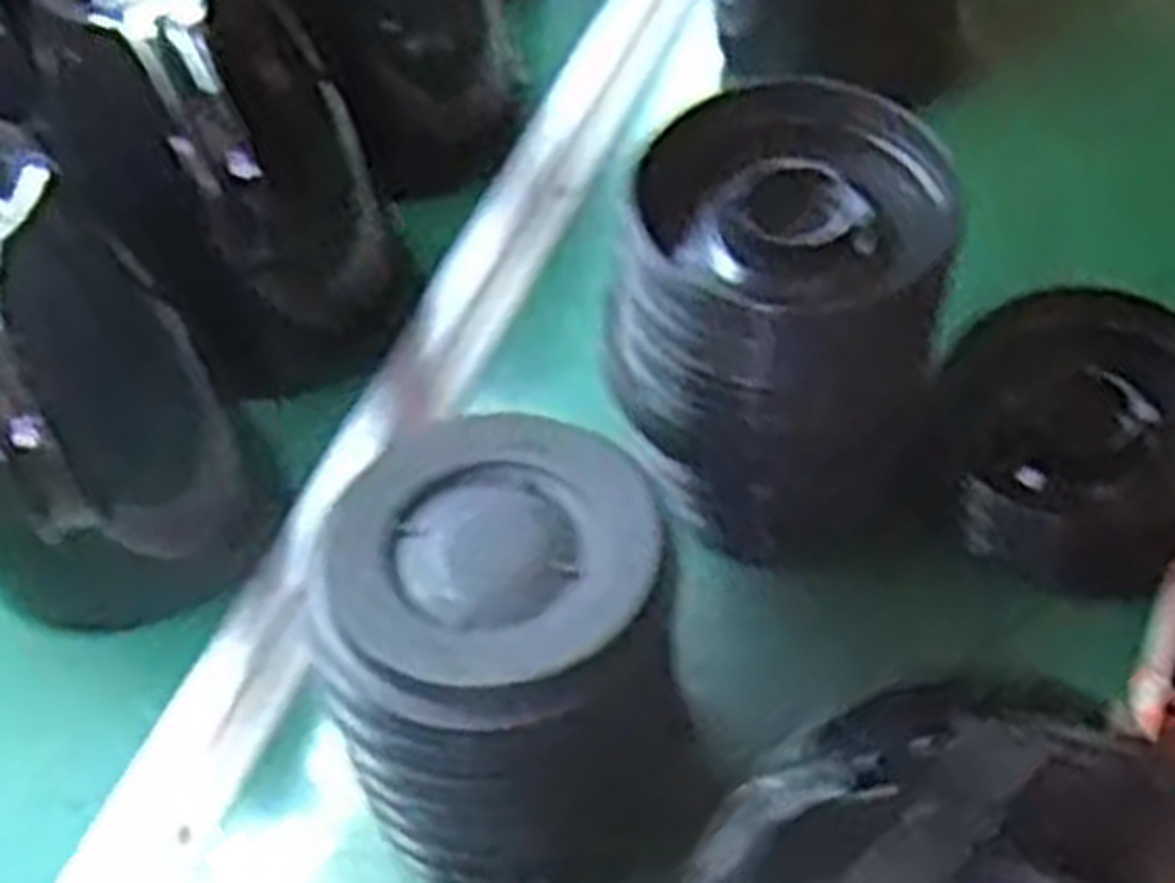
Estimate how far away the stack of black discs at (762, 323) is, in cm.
64.9
